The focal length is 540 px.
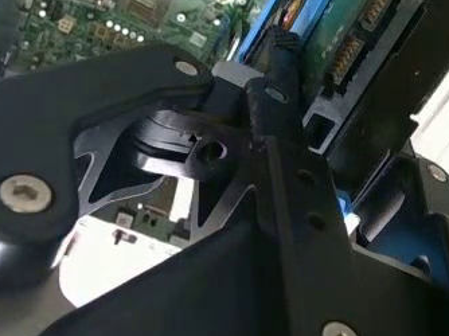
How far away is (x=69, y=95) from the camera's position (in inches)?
3.55

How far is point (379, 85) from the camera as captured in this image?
12.0 cm

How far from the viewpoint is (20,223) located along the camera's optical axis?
0.068 meters

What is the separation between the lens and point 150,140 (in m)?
0.110

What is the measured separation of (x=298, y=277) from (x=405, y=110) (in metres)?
0.066

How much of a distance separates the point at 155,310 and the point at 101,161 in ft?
0.125

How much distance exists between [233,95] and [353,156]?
0.112 ft

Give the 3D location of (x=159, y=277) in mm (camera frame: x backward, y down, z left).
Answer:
(-73, 14, 8)

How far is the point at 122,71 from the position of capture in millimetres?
101

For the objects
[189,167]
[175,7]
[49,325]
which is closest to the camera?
[49,325]

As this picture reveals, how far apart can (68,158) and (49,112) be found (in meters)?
0.010

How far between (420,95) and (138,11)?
397 mm

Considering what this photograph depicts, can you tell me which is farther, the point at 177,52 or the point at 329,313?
the point at 177,52

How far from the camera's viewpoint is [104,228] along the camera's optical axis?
42.0cm

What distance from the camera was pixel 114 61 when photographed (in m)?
0.103

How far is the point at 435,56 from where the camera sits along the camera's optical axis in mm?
113

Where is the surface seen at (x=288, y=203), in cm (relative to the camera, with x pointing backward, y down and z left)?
(-8.3, 0.5, -1.0)

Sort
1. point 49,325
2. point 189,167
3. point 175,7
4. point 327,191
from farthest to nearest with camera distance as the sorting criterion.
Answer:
point 175,7
point 189,167
point 327,191
point 49,325

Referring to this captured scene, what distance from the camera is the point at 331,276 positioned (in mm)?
74

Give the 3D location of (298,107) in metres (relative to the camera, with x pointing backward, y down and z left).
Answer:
(-0.117, -0.013, -0.017)

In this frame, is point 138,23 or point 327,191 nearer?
point 327,191

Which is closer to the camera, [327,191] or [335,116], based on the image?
[327,191]
